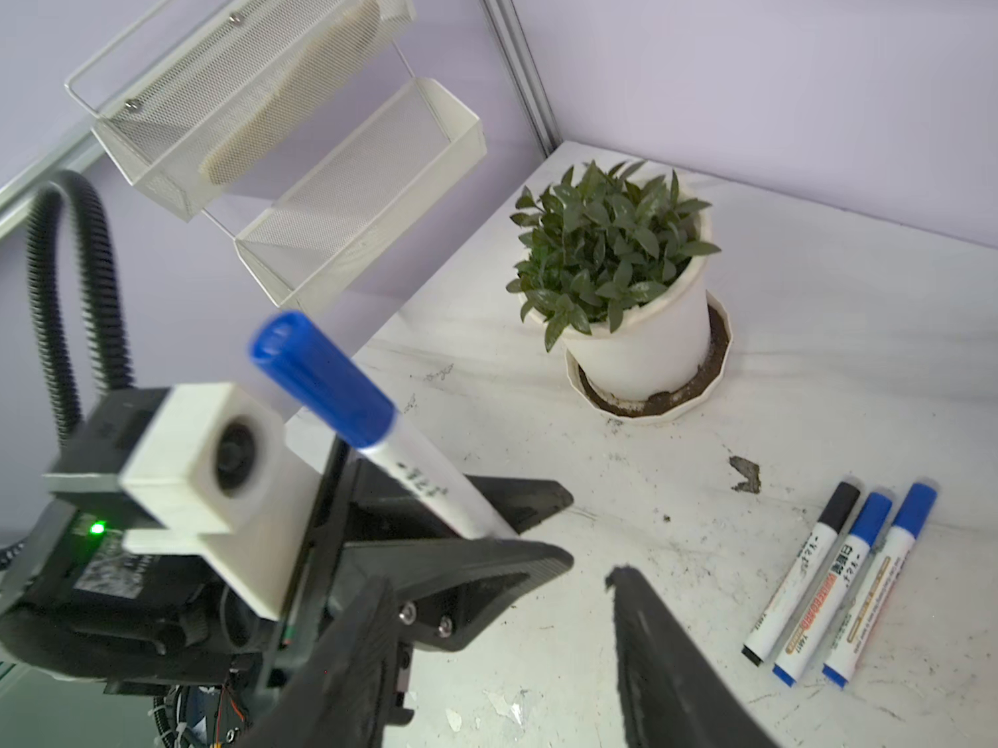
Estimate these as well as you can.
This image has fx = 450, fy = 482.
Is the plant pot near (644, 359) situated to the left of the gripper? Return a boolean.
false

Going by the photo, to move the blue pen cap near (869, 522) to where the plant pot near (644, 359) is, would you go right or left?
left

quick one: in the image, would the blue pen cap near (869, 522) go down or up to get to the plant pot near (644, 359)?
up

